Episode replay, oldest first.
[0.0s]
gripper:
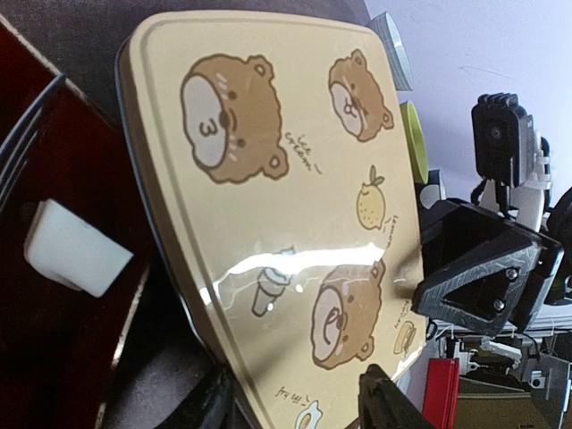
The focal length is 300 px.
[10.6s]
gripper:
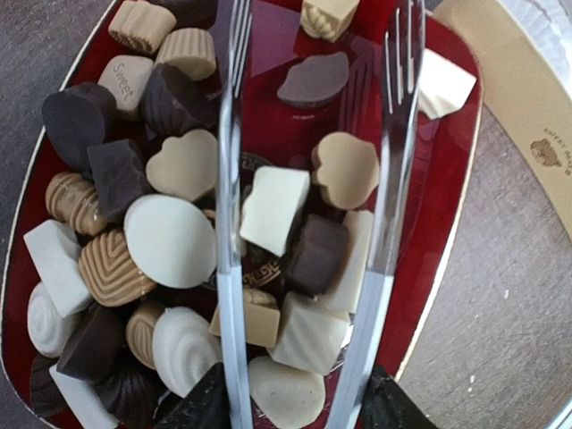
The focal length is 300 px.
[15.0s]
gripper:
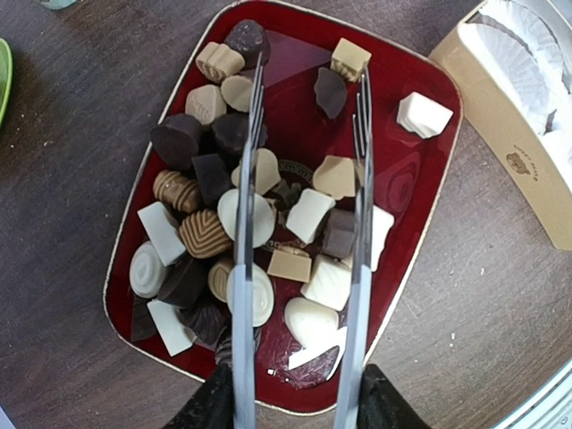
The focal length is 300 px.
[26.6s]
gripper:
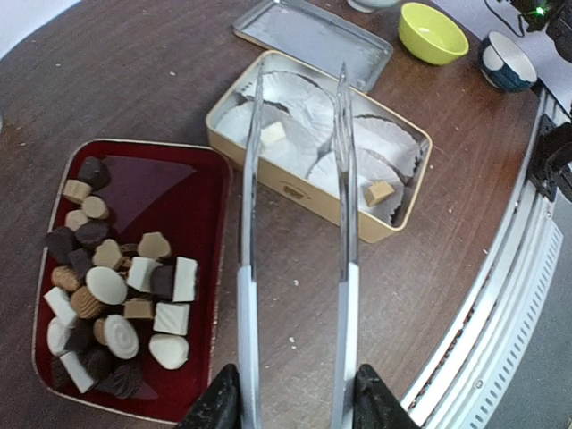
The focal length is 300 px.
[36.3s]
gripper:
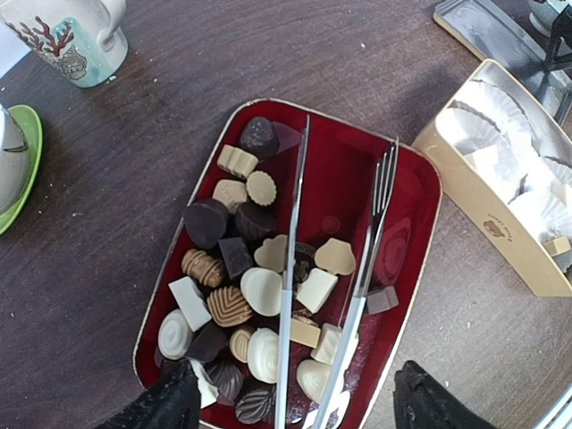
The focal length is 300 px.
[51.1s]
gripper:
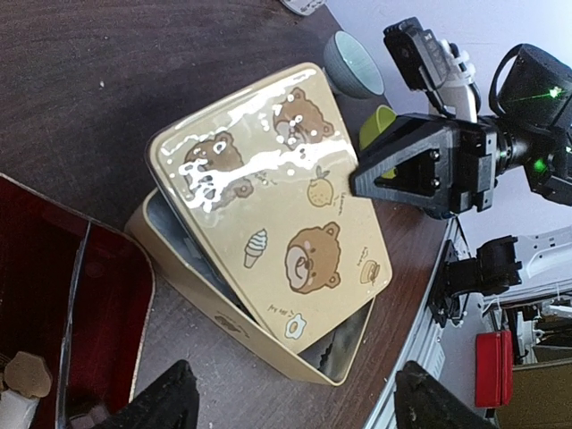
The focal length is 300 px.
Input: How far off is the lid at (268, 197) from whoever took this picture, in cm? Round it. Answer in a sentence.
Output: From the lens, the lid at (268, 197) is about 17 cm away.
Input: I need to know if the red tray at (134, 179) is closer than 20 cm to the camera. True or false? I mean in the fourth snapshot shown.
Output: false
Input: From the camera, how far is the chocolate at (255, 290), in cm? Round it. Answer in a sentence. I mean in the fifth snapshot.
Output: Seen from the camera, the chocolate at (255, 290) lies at a depth of 18 cm.
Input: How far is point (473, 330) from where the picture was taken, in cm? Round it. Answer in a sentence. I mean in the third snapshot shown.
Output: From the lens, point (473, 330) is about 18 cm away.
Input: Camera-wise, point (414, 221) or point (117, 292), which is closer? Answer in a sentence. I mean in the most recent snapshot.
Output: When point (414, 221) and point (117, 292) are compared by distance to the camera, the closer is point (117, 292).
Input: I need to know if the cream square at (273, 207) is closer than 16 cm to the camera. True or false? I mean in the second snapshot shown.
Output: true
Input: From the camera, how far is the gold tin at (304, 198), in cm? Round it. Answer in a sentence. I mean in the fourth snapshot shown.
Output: Relative to the camera, the gold tin at (304, 198) sits at a depth of 26 cm.
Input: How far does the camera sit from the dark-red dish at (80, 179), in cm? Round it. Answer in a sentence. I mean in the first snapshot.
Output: The dark-red dish at (80, 179) is at a depth of 8 cm.
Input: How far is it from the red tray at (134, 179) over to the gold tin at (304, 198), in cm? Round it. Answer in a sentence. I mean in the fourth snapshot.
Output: The straight-line distance between the red tray at (134, 179) and the gold tin at (304, 198) is 16 cm.
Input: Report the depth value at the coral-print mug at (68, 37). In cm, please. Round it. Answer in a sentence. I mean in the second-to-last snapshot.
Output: The coral-print mug at (68, 37) lies at roughly 17 cm from the camera.
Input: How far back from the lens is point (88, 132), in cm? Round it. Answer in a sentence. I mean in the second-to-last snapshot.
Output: The range from the camera to point (88, 132) is 23 cm.
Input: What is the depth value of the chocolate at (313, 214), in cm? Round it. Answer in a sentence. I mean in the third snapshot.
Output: The chocolate at (313, 214) lies at roughly 15 cm from the camera.
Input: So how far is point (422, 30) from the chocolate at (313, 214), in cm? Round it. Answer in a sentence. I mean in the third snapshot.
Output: Point (422, 30) and the chocolate at (313, 214) are 16 cm apart.
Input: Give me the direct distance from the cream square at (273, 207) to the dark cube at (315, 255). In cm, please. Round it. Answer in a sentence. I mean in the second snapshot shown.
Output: The direct distance between the cream square at (273, 207) and the dark cube at (315, 255) works out to 2 cm.
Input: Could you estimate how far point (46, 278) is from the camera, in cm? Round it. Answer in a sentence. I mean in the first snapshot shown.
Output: From where the picture was taken, point (46, 278) is about 7 cm away.
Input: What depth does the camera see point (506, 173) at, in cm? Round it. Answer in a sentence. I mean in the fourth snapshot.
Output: The z-distance from the camera to point (506, 173) is 35 cm.
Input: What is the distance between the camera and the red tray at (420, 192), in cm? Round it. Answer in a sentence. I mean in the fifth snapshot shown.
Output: The red tray at (420, 192) is at a depth of 22 cm.
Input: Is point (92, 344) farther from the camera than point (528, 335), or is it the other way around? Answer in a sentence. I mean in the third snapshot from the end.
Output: Between point (92, 344) and point (528, 335), the object deeper in the scene is point (528, 335).
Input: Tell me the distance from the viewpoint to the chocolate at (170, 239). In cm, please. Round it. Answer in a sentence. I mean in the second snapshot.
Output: The chocolate at (170, 239) has a depth from the camera of 9 cm.
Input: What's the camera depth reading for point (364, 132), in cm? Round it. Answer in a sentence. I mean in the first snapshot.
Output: Relative to the camera, point (364, 132) sits at a depth of 12 cm.
